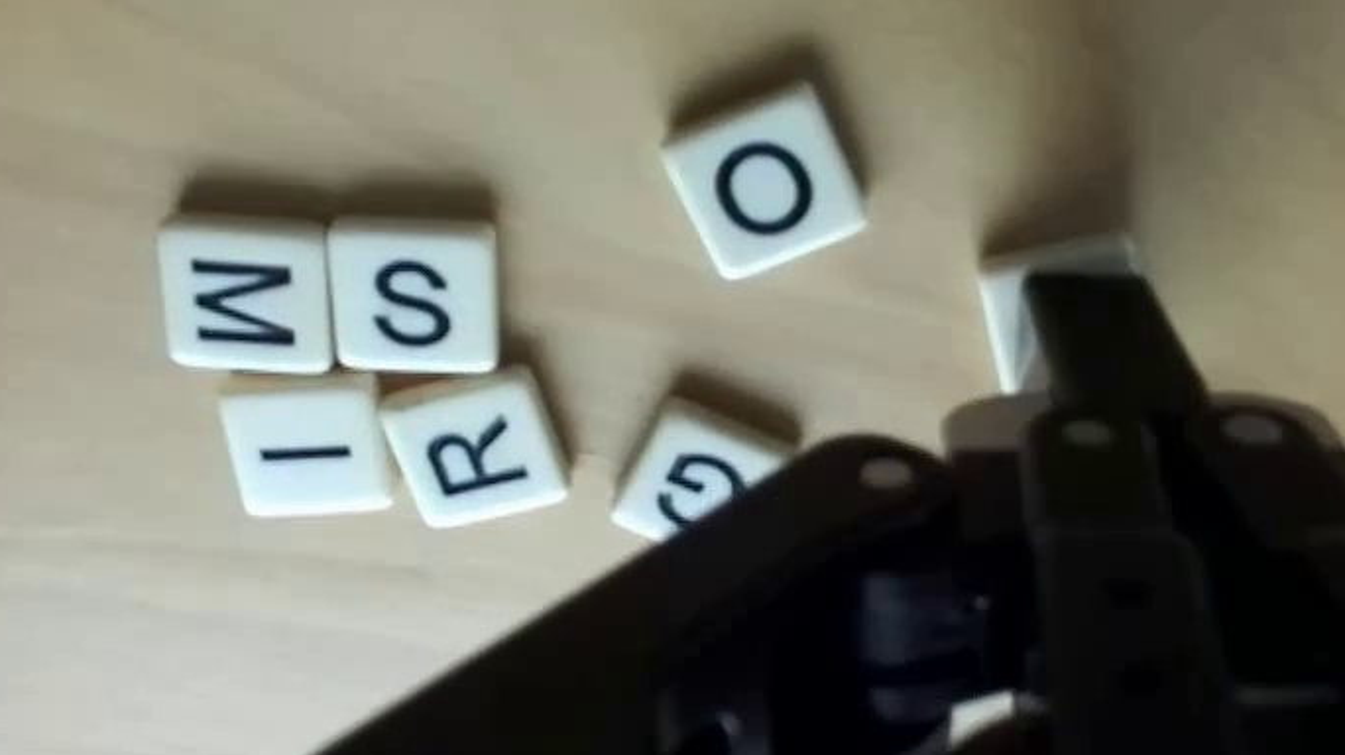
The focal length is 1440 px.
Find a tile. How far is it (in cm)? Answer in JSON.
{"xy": [760, 172], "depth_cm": 16.4}
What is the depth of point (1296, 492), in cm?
11.9
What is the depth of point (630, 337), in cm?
17.6
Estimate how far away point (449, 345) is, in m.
0.172
